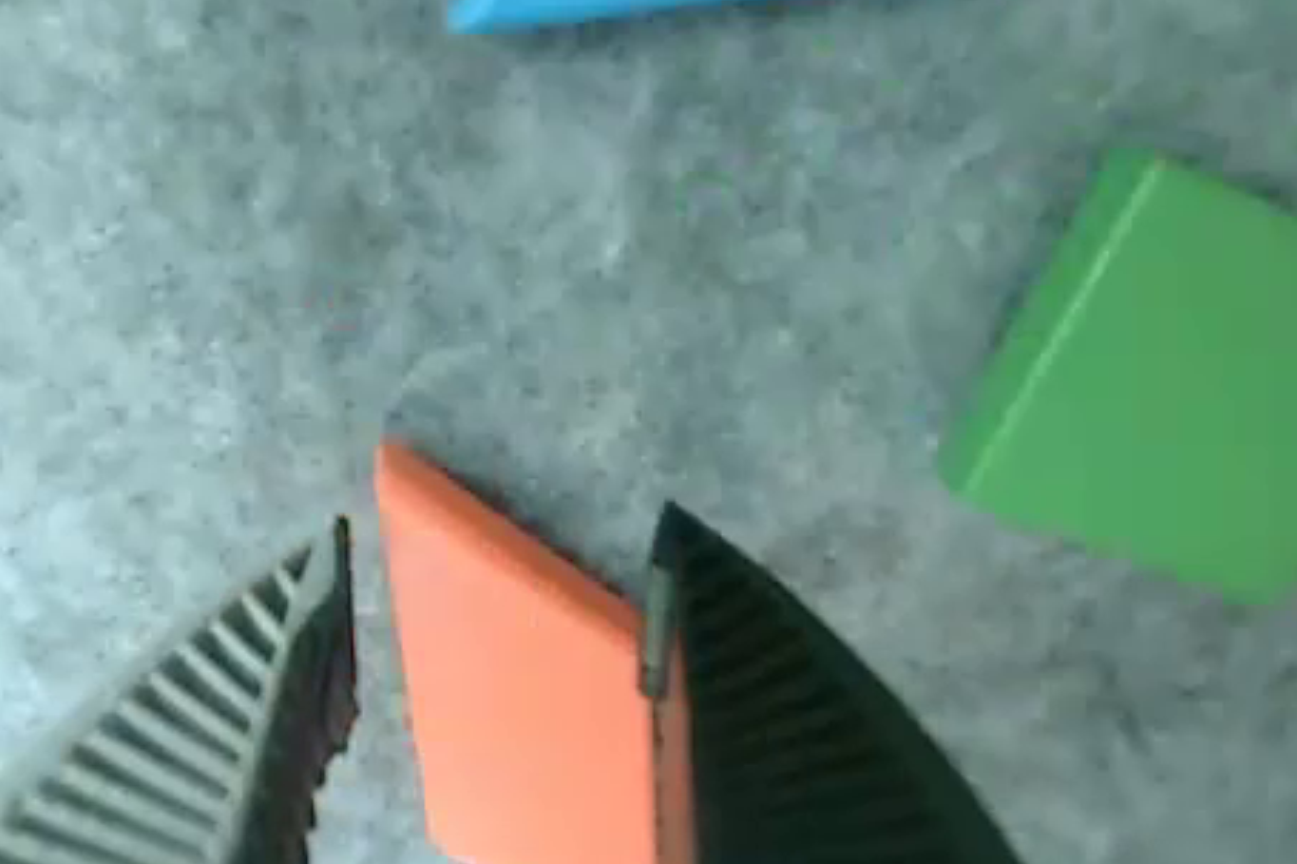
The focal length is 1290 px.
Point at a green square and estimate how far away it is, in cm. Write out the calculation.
Location: (1192, 386)
Endpoints: (1124, 553), (1269, 206)
Apparent span = sqrt((1269 - 1124)^2 + (553 - 206)^2) = 376 px
Actual span: about 3.5 cm
Depth = focal length * actual span / apparent span = 1290 * 3.5 / 376 = 12.0 cm
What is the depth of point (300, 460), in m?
0.121
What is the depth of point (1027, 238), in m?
0.117
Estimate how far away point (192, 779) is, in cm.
9.1
